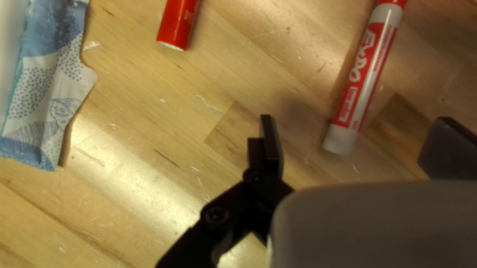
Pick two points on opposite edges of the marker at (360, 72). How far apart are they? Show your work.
Actual size ≈ 1.7 cm
Edge pixels: (351, 69), (378, 79)
Apparent size = √((378 - 351)² + (79 - 69)²) = 29 px
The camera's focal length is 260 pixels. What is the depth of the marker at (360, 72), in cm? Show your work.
Distance from the camera = focal length × actual size / apparent size = 260 × 1.7 / 29 = 15.2 cm
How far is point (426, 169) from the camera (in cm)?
13.8
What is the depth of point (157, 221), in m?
0.181
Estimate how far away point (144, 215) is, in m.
0.181
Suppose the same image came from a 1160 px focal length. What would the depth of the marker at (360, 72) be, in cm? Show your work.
Distance from the camera = focal length × actual size / apparent size = 1160 × 1.7 / 29 = 68.0 cm
